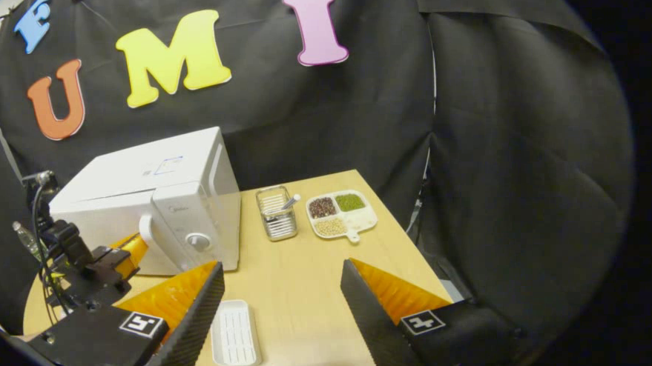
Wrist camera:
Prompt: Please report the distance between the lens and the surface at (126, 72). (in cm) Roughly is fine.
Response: 46cm.

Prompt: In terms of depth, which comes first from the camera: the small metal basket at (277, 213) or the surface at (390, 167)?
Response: The small metal basket at (277, 213).

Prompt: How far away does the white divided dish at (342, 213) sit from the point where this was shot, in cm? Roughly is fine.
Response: 58cm.

